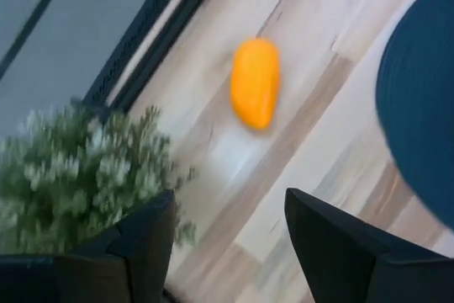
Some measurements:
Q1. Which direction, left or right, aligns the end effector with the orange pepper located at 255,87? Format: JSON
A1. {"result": "right"}

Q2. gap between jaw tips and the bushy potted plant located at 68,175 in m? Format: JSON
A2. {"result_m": 0.125}

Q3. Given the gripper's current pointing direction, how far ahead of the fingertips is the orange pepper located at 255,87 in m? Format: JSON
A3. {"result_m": 0.222}

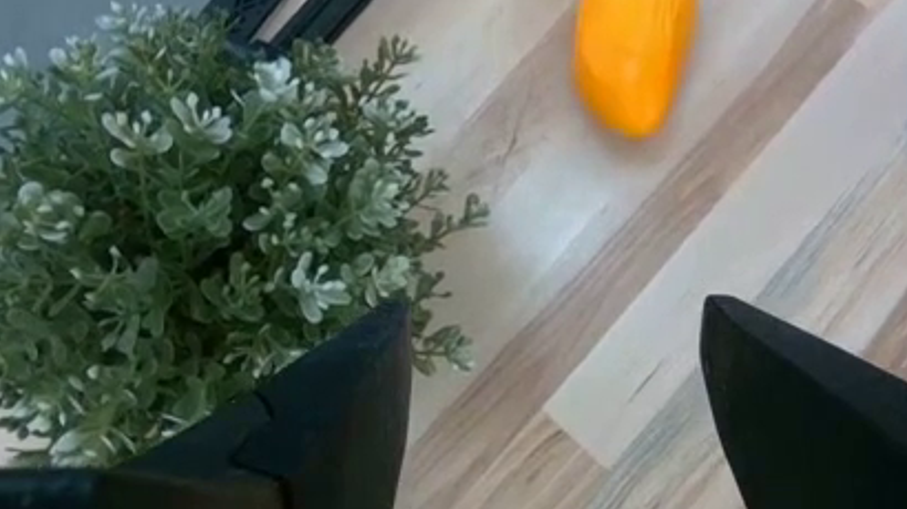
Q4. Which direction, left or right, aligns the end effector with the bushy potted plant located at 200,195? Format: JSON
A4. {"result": "left"}

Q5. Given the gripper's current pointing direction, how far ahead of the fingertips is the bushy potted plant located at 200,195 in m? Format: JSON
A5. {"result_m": 0.096}

